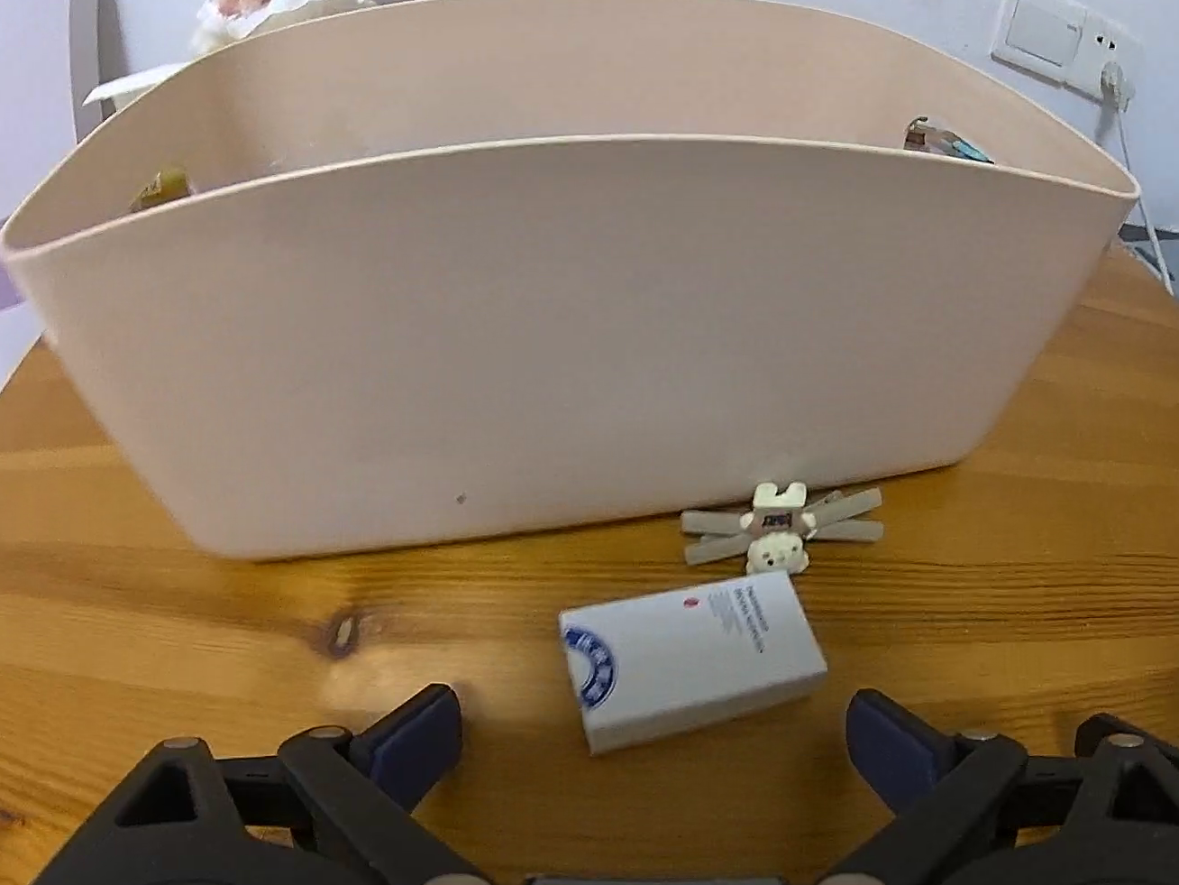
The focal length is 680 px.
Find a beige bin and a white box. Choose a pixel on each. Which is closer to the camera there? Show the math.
Beige bin: pixel (526, 257), depth ~ 10.7 cm
White box: pixel (662, 664), depth ~ 15.5 cm
Comparison: 10.7 < 15.5
Closer: beige bin
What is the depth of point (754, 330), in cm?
13.4
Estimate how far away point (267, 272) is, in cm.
9.5
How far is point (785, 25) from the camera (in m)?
0.237
